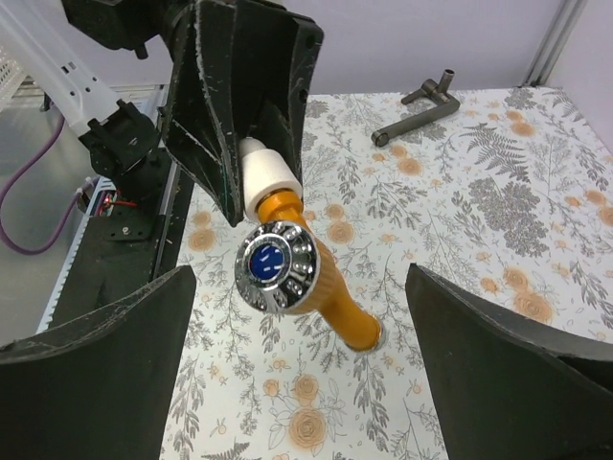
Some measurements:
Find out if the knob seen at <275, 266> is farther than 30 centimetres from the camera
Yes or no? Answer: No
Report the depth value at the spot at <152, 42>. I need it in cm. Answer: 72.5 centimetres
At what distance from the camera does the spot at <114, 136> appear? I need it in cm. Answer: 48.1 centimetres
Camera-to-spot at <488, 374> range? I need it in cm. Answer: 8.6 centimetres
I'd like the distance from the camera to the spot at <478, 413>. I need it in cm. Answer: 9.2 centimetres
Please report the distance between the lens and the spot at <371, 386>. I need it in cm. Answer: 41.7 centimetres
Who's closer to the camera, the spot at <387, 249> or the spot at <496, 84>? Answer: The spot at <387, 249>
